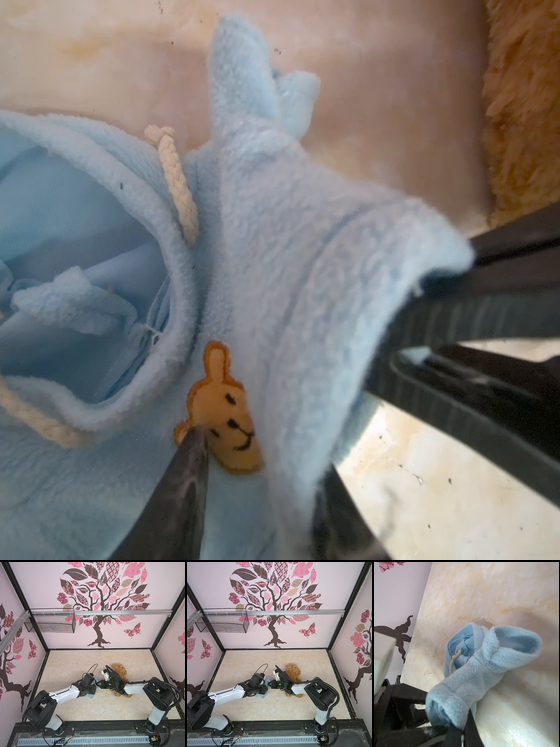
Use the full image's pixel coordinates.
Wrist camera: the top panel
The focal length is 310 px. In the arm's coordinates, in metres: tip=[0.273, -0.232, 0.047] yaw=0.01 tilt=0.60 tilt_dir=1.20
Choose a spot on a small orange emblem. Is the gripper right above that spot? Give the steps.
Small orange emblem: pixel (227, 412)
Where the gripper would land: (245, 447)
Gap right in the image ≈ -0.006 m
Gap up in the image ≈ 0.011 m
Image right, in the arm's axes = (cos(yaw), sin(yaw)) = (cos(0.01), sin(0.01)) = (1.000, 0.010)
Image up, in the arm's axes = (-sin(yaw), cos(yaw)) = (-0.010, 1.000)
Move = gap right × image right + gap up × image up = -0.006 × (1.000, 0.010) + 0.011 × (-0.010, 1.000) = (-0.006, 0.011) m
New position = tip + move = (0.273, -0.232) + (-0.006, 0.011) = (0.267, -0.221) m
Length of the move = √((-0.006)² + 0.011²) = 0.013 m
Lined up (within 0.02 m)? 0.013 < 0.02, so yes
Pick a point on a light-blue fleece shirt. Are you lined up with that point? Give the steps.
Light-blue fleece shirt: pixel (38, 300)
Where the gripper would land: (245, 447)
Gap right in the image ≈ -0.063 m
Gap up in the image ≈ 0.042 m
Image right, in the arm's axes = (cos(yaw), sin(yaw)) = (cos(0.01), sin(0.01)) = (1.000, 0.010)
Image up, in the arm's axes = (-sin(yaw), cos(yaw)) = (-0.010, 1.000)
Move = gap right × image right + gap up × image up = -0.063 × (1.000, 0.010) + 0.042 × (-0.010, 1.000) = (-0.063, 0.041) m
New position = tip + move = (0.273, -0.232) + (-0.063, 0.041) = (0.210, -0.191) m
Length of the move = √((-0.063)² + 0.041²) = 0.075 m
Lined up (within 0.02 m)? 0.075 ≥ 0.02, so no
